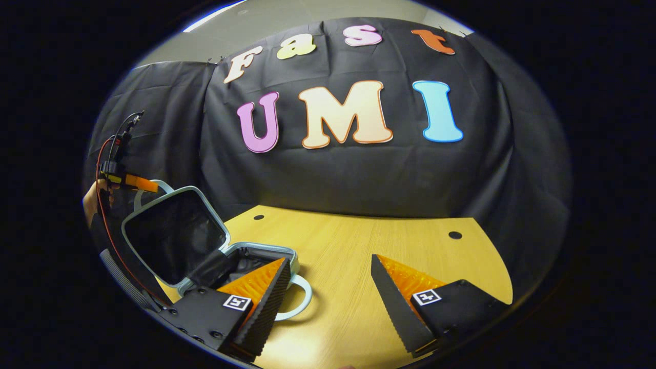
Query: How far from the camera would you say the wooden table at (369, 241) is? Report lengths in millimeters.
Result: From the lens, the wooden table at (369, 241) is about 503 millimeters away.
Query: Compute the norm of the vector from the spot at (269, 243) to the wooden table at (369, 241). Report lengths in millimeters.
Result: Between the spot at (269, 243) and the wooden table at (369, 241), the distance is 339 millimeters.
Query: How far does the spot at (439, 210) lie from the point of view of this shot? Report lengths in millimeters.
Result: Relative to the camera, the spot at (439, 210) sits at a depth of 570 millimeters.
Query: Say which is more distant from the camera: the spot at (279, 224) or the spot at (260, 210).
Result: As for the spot at (279, 224) and the spot at (260, 210), the farther away is the spot at (260, 210).
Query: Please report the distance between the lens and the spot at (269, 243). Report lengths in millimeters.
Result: The spot at (269, 243) lies at roughly 511 millimeters from the camera.
